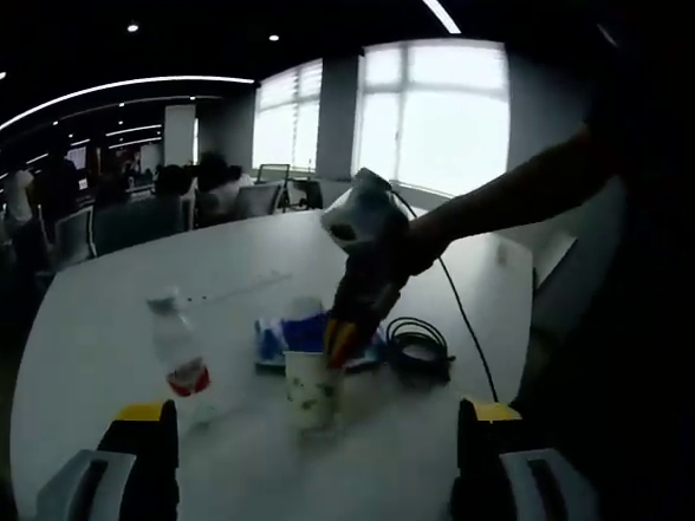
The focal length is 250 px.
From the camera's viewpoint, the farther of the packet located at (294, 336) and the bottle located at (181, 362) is the packet.
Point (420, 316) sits 47.5 centimetres from the camera.
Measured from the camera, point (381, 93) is 242.9 centimetres away.
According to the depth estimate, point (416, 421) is 26.4 centimetres from the camera.
